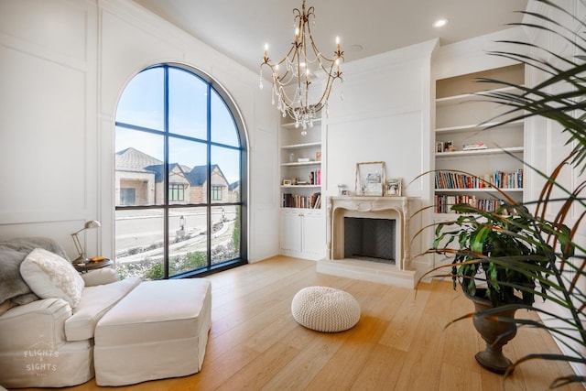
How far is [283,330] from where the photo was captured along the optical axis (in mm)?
2518

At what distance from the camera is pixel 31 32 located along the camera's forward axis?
2.43 metres

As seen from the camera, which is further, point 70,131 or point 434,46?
point 434,46

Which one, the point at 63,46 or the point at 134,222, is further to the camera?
the point at 134,222

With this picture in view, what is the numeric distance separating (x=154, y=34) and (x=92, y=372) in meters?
3.40

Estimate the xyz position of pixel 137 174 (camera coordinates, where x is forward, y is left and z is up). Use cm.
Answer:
(339, 185, 25)

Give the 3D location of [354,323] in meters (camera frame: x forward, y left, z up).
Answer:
(2.55, -0.55, -1.15)

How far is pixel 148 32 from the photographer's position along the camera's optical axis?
3.28m

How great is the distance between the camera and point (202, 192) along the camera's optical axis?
13.7ft

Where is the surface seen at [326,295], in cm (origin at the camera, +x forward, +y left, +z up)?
(267, -31, -93)

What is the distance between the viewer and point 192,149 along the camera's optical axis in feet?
13.3

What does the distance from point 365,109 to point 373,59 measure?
2.28 ft

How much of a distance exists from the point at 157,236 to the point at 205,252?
2.60ft

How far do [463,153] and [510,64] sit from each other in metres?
1.21

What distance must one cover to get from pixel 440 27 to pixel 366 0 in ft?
3.65

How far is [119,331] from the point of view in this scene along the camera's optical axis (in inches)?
71.8

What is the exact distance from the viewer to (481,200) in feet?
12.5

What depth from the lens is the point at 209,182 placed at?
14.0 feet

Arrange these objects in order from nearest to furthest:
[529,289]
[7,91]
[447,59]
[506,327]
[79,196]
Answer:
[529,289]
[506,327]
[7,91]
[79,196]
[447,59]

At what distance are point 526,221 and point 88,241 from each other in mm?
3569

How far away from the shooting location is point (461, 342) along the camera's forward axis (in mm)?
2314

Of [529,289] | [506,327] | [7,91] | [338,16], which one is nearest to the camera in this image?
[529,289]

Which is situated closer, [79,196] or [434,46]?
[79,196]
